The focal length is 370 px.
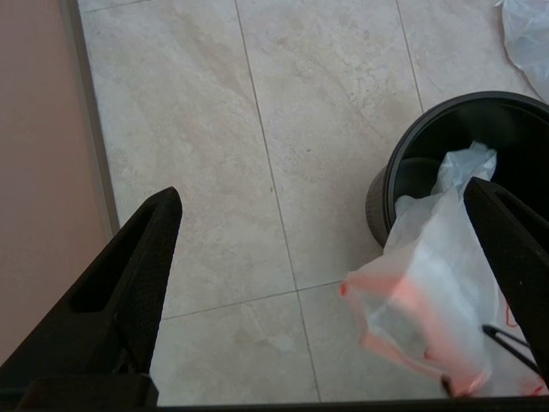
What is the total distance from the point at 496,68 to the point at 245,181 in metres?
0.527

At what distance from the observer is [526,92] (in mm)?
678

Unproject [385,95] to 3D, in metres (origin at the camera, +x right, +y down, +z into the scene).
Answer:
(0.212, -0.212, 0.700)

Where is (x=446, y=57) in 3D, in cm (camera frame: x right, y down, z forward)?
(33.3, -28.7, 69.9)

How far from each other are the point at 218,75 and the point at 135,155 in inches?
8.83

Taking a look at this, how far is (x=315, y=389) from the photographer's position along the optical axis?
678mm

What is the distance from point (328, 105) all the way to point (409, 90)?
0.513 ft

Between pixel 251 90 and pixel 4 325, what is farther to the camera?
pixel 251 90

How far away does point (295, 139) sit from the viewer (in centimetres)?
71.0

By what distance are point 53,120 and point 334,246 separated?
1.704 ft

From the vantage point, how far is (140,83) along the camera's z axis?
2.424 ft

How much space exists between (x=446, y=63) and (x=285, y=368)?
2.147 feet

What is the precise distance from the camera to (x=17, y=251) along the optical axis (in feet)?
1.552

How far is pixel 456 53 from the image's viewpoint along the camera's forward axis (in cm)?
69.7

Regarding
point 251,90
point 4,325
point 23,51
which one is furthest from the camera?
point 251,90

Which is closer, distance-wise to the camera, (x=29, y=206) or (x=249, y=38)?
(x=29, y=206)

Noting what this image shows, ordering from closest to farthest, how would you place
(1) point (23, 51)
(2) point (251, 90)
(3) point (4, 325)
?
(3) point (4, 325) → (1) point (23, 51) → (2) point (251, 90)

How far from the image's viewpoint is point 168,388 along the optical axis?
70.1 cm

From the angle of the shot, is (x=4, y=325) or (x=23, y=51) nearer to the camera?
(x=4, y=325)

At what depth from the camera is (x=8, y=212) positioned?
47.3cm

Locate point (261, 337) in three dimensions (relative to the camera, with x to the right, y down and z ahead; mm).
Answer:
(-25, 246, 690)

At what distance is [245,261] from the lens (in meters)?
0.699

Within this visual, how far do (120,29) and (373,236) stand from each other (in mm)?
639
